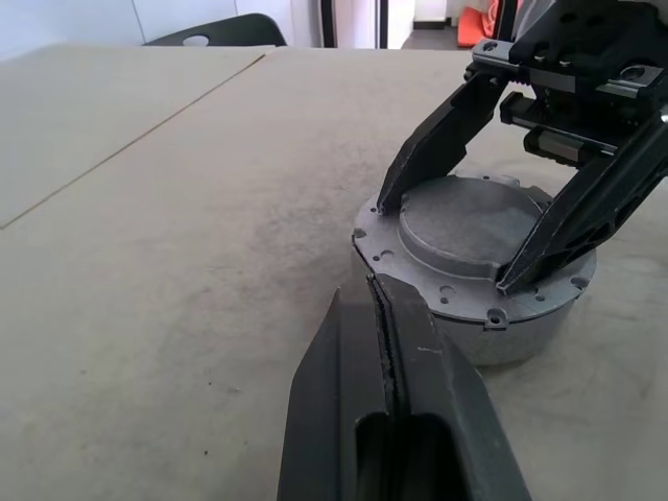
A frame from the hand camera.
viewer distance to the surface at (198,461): 12.4 cm
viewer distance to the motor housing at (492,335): 13.3 cm
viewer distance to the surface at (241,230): 22.1 cm
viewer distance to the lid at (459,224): 16.0 cm
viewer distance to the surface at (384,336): 7.1 cm
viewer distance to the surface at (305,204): 23.7 cm
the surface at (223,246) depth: 21.0 cm
